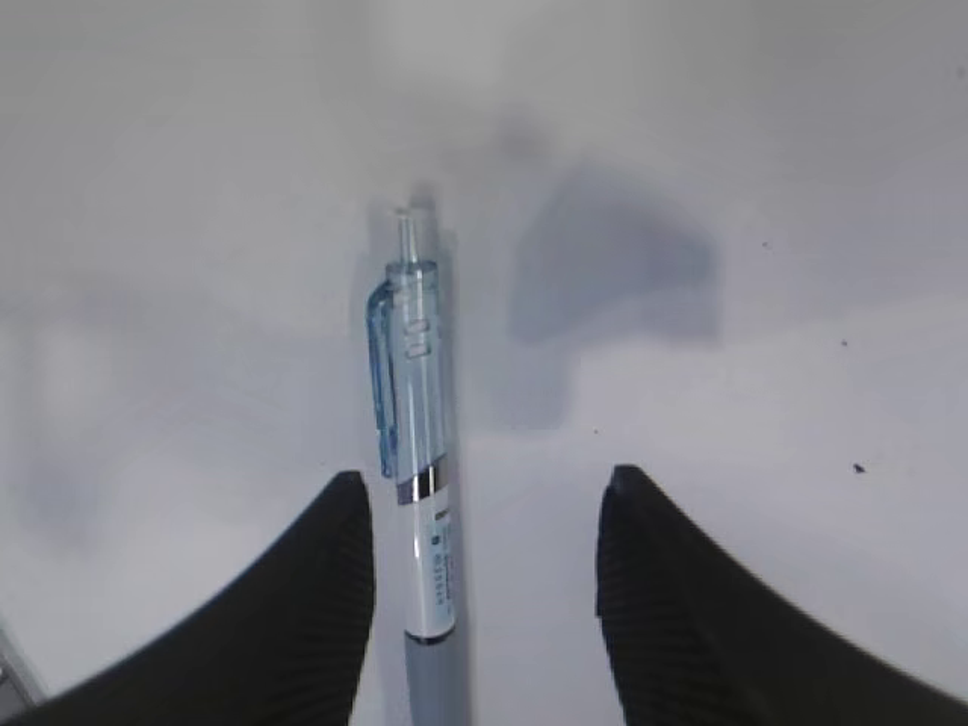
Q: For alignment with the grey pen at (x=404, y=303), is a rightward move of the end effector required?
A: no
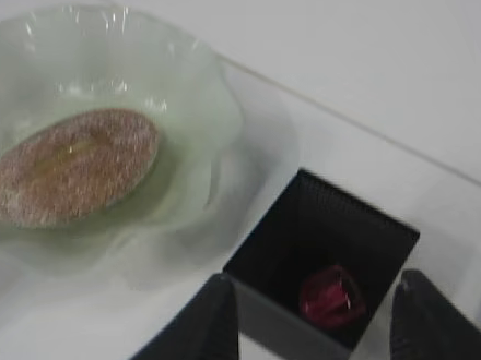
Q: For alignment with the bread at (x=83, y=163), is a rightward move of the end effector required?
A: no
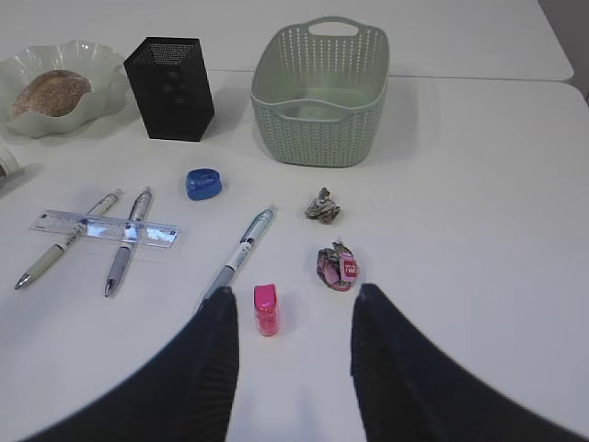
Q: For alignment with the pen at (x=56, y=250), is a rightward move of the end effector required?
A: no
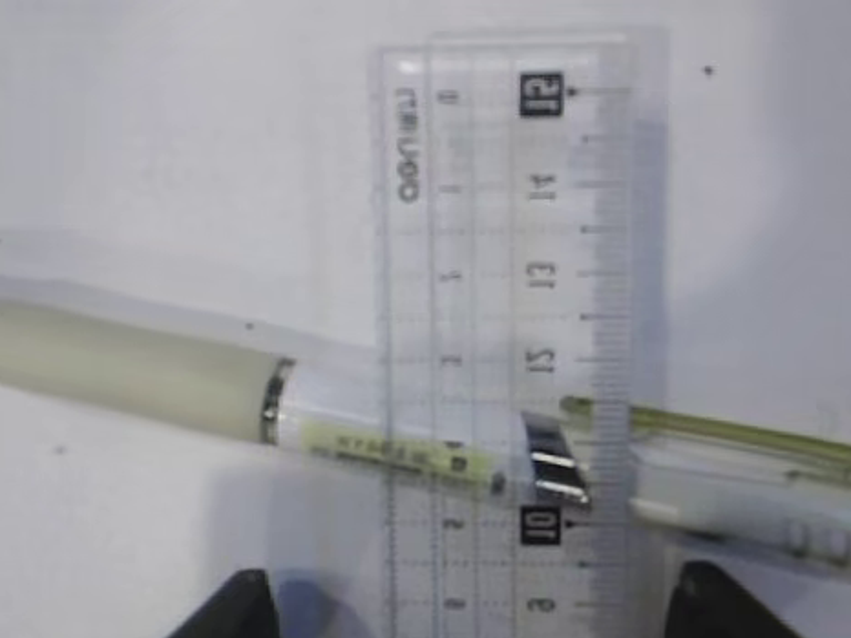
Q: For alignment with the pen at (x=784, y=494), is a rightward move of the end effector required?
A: yes
